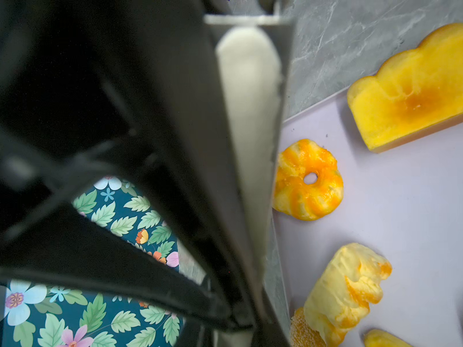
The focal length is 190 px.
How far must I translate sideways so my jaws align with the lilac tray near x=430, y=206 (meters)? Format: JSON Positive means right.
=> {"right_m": 0.201}
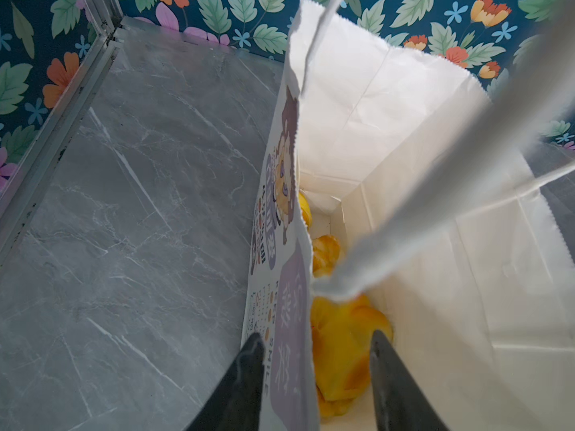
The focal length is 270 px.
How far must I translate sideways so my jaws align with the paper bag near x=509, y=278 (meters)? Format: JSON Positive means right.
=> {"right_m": 0.113}
